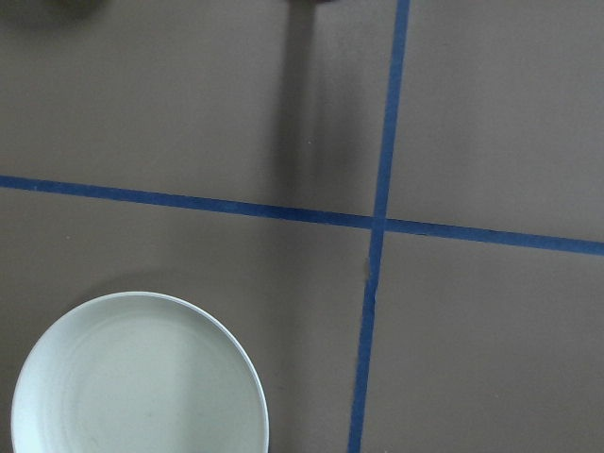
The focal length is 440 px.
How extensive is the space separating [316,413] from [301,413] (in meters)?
0.012

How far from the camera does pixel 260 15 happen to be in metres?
0.360

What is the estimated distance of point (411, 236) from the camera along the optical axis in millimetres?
347

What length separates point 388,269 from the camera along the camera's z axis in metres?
0.347

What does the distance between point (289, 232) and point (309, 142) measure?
75 millimetres

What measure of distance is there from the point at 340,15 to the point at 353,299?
0.231 meters

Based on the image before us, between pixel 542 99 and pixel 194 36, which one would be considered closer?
pixel 542 99

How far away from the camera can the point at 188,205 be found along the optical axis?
36.1 cm

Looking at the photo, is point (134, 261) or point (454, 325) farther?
point (134, 261)

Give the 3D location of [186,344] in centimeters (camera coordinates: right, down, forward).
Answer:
(-9.5, 9.8, 35.6)

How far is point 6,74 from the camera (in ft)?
1.232

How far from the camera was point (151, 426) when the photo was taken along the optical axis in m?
0.358

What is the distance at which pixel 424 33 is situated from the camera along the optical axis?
1.148 feet

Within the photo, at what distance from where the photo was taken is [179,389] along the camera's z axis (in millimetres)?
356

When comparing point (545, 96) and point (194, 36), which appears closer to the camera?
point (545, 96)

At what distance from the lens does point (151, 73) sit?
0.366 metres

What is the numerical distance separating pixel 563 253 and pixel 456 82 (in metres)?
0.158

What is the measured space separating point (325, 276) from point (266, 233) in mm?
59

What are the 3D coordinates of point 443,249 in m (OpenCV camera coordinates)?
(0.110, 0.019, 0.345)

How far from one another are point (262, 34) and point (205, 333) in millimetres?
250

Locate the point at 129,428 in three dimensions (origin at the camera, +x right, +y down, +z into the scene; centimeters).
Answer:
(-14.3, 16.8, 35.9)
